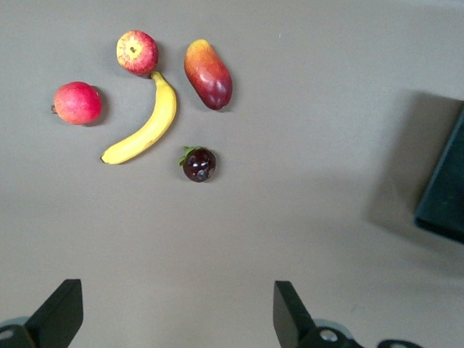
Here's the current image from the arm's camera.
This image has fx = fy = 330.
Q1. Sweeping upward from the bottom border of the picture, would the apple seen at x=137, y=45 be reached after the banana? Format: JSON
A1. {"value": "yes"}

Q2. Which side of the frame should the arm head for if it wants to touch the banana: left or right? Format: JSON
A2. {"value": "left"}

